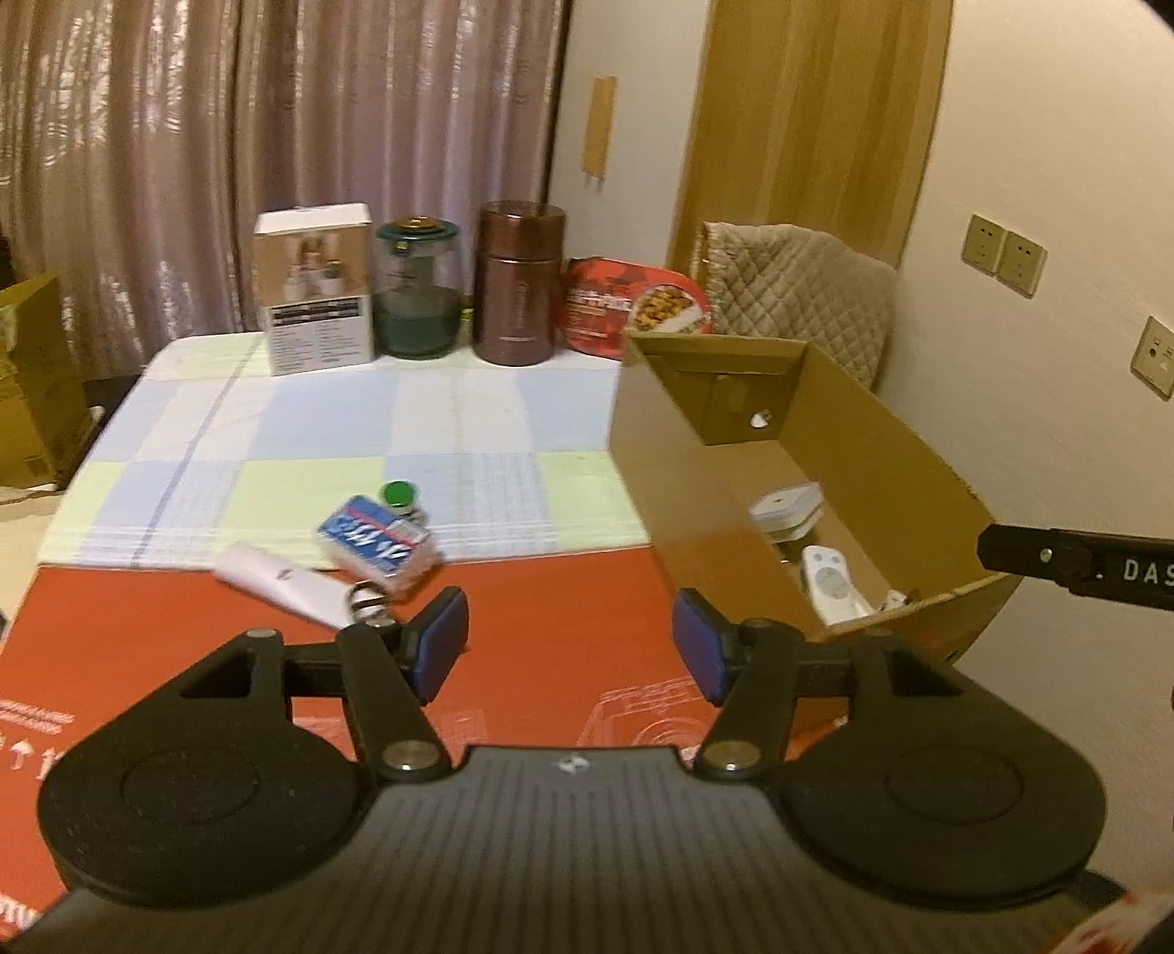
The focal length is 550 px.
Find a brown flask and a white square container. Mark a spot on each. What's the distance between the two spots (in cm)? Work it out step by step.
Brown flask: pixel (519, 282), depth ~ 62.4 cm
White square container: pixel (785, 514), depth ~ 42.5 cm
Difference across the image ~ 34.9 cm
Depth difference = 62.4 - 42.5 = 19.9 cm
Total distance = sqrt(difference across the image**2 + depth difference**2) = sqrt(34.9**2 + 19.9**2) = 40.2 cm
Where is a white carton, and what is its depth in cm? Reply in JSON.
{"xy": [312, 290], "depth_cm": 55.9}
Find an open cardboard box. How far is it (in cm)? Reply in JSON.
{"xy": [910, 470], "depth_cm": 40.8}
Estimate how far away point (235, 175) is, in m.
1.120
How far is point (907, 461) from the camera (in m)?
0.411
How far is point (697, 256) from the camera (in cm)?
76.4
